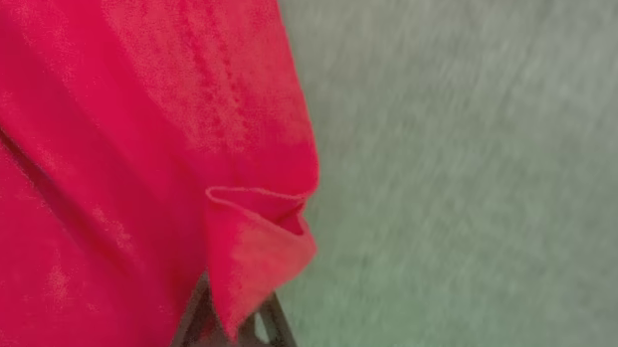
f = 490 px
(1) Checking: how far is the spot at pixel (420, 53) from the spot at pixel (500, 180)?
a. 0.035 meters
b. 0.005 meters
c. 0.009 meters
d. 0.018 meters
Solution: a
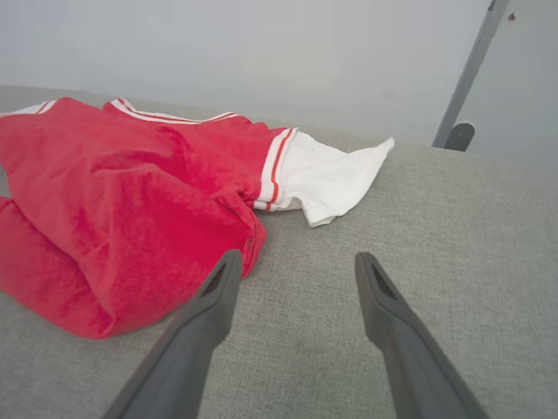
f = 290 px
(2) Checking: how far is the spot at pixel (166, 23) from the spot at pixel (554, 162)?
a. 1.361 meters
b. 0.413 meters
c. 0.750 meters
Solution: c
